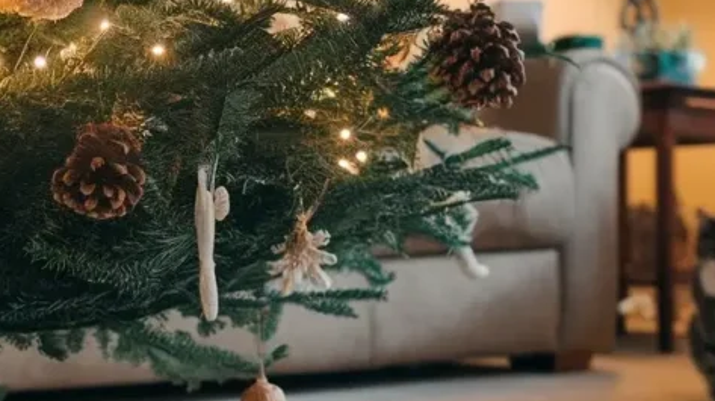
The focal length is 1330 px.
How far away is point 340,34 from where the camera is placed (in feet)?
2.80

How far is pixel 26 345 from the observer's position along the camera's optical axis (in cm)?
121

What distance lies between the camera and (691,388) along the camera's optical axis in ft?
7.73

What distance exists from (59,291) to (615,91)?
1.78 metres

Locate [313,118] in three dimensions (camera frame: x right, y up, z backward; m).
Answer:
(-0.03, 0.06, -1.06)

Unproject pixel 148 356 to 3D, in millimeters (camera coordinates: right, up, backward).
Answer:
(-208, -156, -1323)

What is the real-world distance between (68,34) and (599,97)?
1.69 metres

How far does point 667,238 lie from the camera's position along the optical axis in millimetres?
3012

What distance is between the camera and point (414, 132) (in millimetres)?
1126

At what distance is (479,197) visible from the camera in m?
1.15

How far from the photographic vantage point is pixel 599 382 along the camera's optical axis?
2.43 meters

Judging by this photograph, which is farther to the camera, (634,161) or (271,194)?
(634,161)

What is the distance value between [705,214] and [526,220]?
1.06 feet

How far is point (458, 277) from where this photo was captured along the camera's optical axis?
2.38 metres

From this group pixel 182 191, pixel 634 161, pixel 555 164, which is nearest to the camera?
pixel 182 191

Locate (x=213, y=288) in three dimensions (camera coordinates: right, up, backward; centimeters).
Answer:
(-10, -6, -91)

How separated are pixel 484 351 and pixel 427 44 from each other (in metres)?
1.51

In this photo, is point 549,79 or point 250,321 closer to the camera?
point 250,321

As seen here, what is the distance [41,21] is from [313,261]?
0.29m

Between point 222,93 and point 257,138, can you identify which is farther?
point 257,138

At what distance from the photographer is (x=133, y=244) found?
0.98m

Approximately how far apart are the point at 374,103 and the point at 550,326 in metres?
1.56

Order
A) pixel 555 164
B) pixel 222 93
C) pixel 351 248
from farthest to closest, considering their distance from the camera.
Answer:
pixel 555 164 > pixel 351 248 > pixel 222 93
